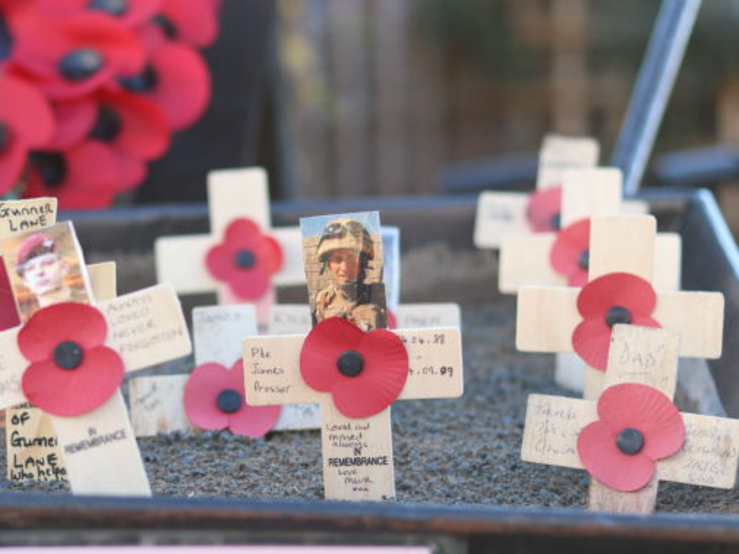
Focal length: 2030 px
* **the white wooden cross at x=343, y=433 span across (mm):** 86
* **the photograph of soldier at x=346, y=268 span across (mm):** 29
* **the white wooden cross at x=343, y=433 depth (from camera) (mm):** 812
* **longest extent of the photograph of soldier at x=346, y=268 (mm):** 45
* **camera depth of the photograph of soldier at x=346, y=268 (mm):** 794
